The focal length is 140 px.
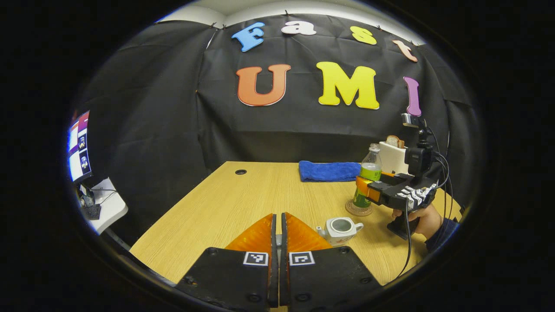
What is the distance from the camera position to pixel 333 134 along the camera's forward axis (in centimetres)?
64.6

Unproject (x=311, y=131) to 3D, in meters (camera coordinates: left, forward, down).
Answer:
(-0.170, 0.666, -0.151)

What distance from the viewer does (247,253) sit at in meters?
0.07

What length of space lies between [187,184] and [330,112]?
3.019 ft

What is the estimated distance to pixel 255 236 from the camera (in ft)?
0.31

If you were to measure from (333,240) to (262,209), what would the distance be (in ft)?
0.70

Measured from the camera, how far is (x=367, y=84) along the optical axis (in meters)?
0.53

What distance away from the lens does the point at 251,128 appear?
0.72m

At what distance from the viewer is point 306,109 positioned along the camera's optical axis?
2.134ft

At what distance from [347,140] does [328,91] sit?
0.995 ft

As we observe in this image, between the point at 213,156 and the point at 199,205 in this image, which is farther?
the point at 213,156

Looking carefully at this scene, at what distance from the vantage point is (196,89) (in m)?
0.66

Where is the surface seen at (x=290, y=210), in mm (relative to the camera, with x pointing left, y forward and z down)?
(-36, 352, 160)

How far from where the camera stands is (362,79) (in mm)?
524

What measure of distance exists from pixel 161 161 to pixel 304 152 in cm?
76.8

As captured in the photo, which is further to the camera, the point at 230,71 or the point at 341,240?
the point at 230,71

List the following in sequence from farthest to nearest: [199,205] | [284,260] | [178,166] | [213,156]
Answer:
[213,156] → [178,166] → [199,205] → [284,260]

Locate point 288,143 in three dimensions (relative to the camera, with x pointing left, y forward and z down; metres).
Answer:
(-0.055, 0.708, -0.088)

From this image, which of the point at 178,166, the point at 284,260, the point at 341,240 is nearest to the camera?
the point at 284,260

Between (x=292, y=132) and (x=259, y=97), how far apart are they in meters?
0.28

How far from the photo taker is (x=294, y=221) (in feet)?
0.40

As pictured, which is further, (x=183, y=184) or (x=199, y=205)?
(x=183, y=184)

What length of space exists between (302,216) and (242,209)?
164 mm
